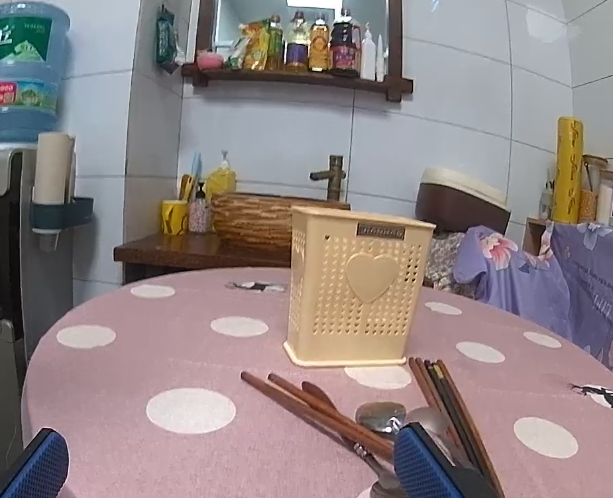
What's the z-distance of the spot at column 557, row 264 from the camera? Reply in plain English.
Approximately 109.3 cm.
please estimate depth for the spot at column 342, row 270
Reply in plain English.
Around 38.9 cm.
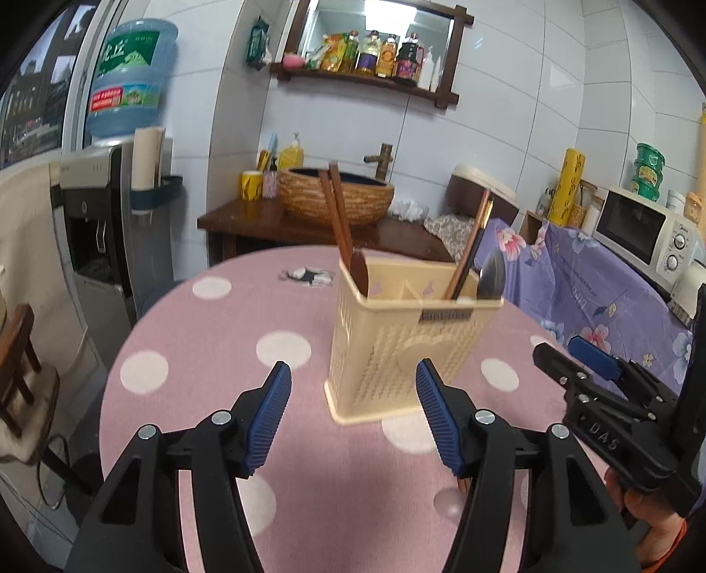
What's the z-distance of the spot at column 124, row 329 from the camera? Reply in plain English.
Approximately 65.5 cm.
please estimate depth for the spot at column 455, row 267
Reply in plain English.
Around 27.0 cm.
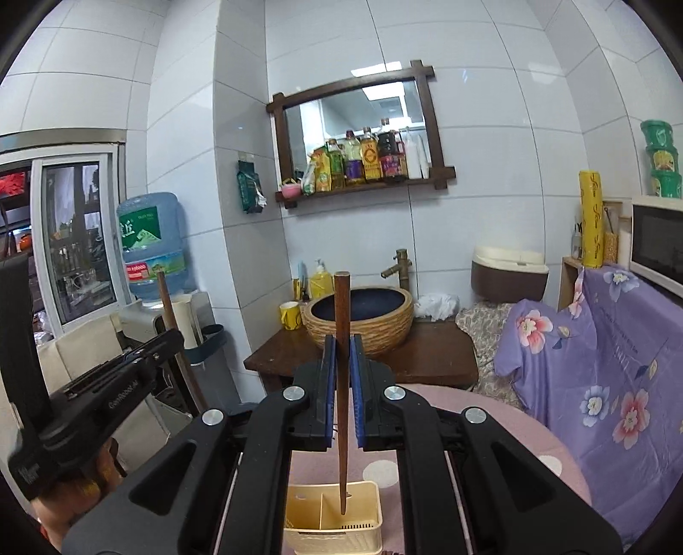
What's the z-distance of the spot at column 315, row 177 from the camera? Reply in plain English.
Approximately 102.3 cm.
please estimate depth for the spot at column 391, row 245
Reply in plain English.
Around 108.6 cm.
